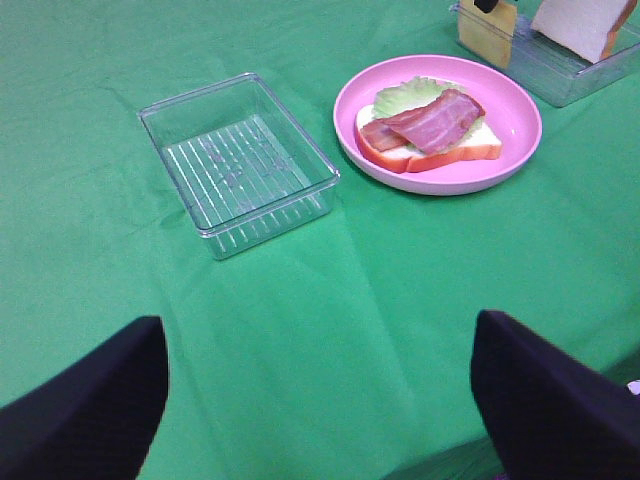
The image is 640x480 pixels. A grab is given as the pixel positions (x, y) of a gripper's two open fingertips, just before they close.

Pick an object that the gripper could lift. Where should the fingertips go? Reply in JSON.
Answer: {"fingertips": [[273, 148], [313, 135]]}

